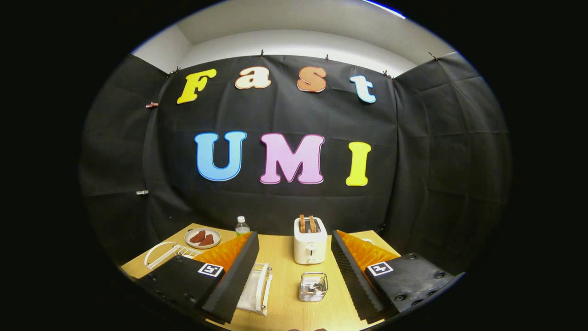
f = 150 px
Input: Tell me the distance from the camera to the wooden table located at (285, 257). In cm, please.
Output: 54.5 centimeters.
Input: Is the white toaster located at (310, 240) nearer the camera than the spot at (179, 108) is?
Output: Yes.
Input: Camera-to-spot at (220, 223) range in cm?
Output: 76.6 centimeters.
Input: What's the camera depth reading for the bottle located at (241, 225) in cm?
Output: 52.8 centimeters.
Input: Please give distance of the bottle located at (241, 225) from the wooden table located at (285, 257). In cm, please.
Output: 24.4 centimeters.
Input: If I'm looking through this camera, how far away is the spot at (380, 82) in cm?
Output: 91.0 centimeters.
